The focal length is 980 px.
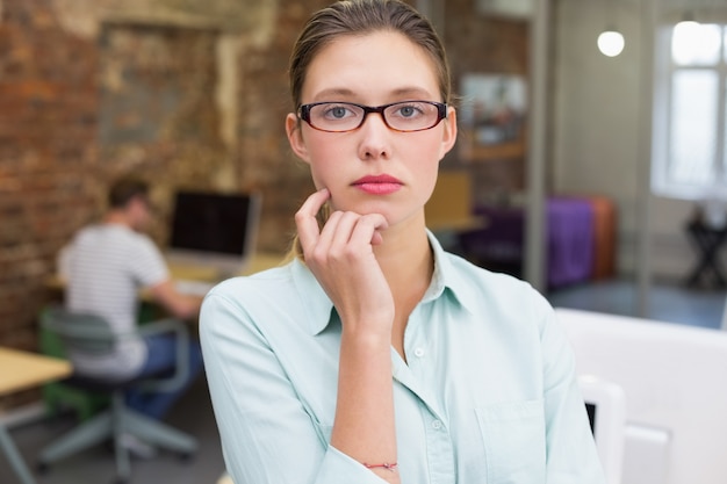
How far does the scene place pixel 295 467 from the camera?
4.02 feet

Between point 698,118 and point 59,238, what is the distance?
354 centimetres

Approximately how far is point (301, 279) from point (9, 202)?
3.99 meters

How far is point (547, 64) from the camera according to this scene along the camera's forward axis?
19.3ft

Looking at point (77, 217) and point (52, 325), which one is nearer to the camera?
point (52, 325)

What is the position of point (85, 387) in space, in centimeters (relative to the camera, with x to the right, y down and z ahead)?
(-128, 67, 454)

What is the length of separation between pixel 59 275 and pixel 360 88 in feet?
13.8

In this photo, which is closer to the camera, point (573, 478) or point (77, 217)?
point (573, 478)

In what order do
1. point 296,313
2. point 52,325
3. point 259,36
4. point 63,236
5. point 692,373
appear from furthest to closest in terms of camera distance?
point 259,36 → point 63,236 → point 52,325 → point 692,373 → point 296,313

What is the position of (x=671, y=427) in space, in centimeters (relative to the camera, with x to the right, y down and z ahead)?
(52, 31, 166)

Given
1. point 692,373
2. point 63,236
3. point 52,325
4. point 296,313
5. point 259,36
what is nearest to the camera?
point 296,313

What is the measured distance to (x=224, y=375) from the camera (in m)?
1.29

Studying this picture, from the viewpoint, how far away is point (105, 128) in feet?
18.0

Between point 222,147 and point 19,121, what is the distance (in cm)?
157

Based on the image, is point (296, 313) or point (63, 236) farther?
point (63, 236)

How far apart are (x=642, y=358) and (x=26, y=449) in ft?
12.9

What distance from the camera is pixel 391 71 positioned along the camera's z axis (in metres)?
1.35

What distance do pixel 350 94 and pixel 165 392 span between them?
3.81m

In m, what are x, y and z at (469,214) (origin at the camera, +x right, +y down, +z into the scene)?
(0.68, -0.18, 6.33)

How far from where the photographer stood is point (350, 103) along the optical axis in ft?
4.37

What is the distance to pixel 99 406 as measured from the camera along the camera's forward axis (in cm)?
518

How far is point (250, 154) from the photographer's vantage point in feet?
20.8

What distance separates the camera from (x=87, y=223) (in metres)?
5.41
